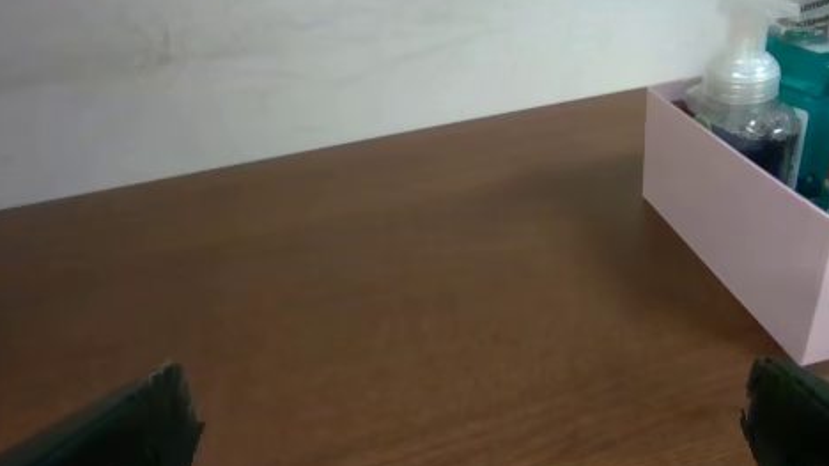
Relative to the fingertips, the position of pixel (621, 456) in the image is lower.
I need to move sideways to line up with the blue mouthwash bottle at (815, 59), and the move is 20 centimetres to the right.
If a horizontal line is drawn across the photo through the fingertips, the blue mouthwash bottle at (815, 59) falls above it.
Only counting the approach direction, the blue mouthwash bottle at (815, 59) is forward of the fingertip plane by 27 centimetres.
